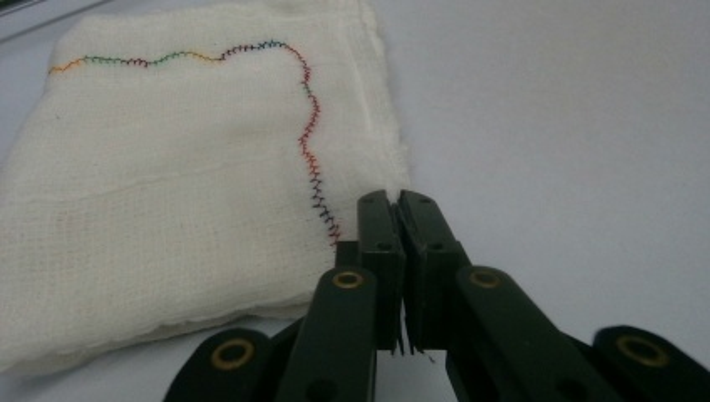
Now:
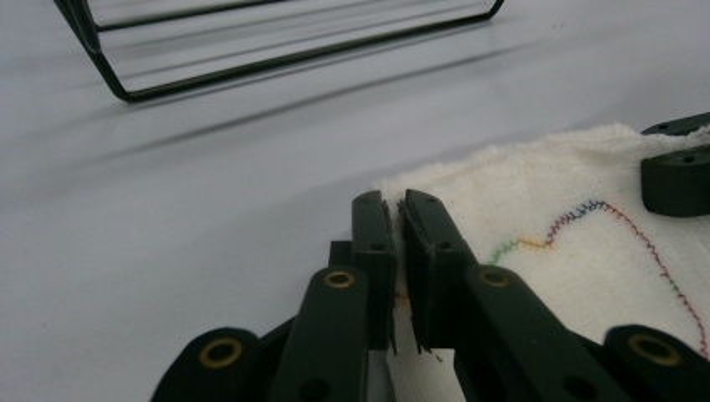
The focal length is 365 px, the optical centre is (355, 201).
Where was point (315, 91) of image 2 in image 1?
[31, 25]
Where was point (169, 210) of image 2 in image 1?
out of view
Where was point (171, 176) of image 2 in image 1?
out of view
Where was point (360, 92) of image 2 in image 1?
[78, 18]
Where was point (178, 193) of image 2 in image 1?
out of view
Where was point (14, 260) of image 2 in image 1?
out of view
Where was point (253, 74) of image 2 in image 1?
out of view
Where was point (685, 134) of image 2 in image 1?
moved
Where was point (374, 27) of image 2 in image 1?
out of view
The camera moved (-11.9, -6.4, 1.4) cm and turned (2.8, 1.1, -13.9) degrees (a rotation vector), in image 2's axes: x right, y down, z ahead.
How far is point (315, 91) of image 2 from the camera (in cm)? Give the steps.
Match in image 1: (31, 25)
Lens distortion: small
Without the rotation = (31, 25) rotated by (-2.8, -1.1, 13.9) degrees = (77, -28)
Parallax in x = 77 - 315 = -238 px
Pixels from centre = 77 - 355 = -278 px
Depth = (focal length × move right - pixels from centre × move ahead) / parallax = (365 × (-11.9) - (-278) × 1.4) / (-238) = (-4343.5 - (-389.2)) / (-238) = -3954.3 / (-238) = 16.6 cm
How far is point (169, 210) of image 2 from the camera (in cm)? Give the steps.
Match in image 1: out of view, so can't triangulate
Estimated depth ≈ 12.7 cm
